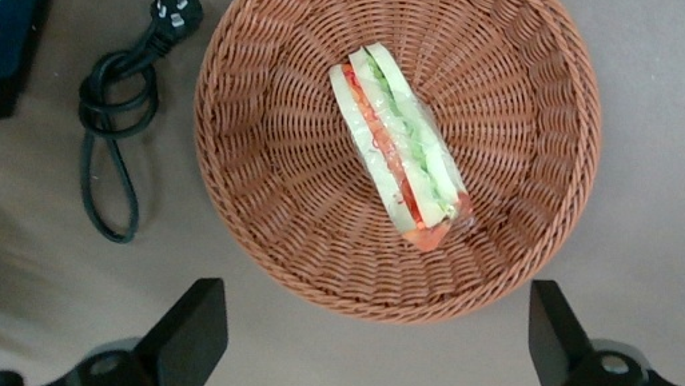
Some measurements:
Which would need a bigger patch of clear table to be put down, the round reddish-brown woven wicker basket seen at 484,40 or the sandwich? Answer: the round reddish-brown woven wicker basket
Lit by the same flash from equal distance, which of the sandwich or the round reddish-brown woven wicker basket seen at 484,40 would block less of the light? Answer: the sandwich
